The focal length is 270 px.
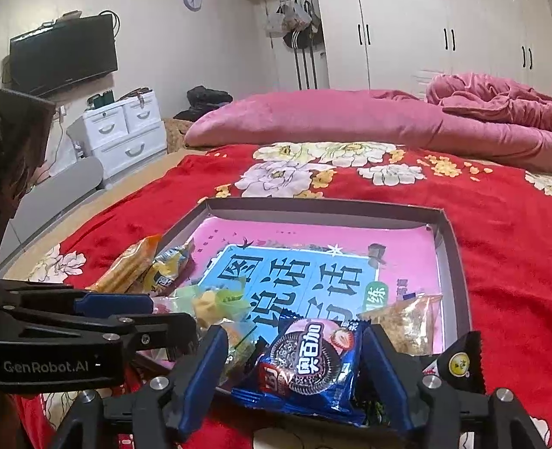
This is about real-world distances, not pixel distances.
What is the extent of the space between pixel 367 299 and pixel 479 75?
3.157ft

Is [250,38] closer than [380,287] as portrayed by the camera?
No

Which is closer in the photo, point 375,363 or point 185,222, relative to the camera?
point 375,363

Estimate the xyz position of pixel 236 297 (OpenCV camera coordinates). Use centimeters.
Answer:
(-3.1, 5.6, 19.8)

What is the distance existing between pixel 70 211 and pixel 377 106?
1.373 m

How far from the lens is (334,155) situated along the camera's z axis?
0.503 meters

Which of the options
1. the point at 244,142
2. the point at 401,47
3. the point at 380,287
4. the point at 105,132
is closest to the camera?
the point at 380,287

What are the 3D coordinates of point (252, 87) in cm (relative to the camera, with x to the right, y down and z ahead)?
(-30.9, -167.6, 294.6)

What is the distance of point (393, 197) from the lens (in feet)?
1.053

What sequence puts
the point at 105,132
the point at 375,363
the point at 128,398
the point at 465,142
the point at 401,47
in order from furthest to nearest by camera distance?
the point at 401,47 → the point at 105,132 → the point at 465,142 → the point at 375,363 → the point at 128,398

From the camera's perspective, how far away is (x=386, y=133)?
0.558m

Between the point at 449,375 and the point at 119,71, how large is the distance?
2.227 meters

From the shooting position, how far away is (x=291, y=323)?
0.147m

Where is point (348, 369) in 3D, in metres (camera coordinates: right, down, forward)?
(0.034, 0.068, 0.109)

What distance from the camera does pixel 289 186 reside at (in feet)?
1.342

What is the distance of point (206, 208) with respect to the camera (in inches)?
14.28

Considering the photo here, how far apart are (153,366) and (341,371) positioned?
0.435ft

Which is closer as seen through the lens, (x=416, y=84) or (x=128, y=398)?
(x=128, y=398)

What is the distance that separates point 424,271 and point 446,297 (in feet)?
0.119

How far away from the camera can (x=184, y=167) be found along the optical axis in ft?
1.914

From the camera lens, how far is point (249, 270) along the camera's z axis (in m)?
0.262

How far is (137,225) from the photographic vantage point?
387 millimetres

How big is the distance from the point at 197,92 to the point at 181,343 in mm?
2433
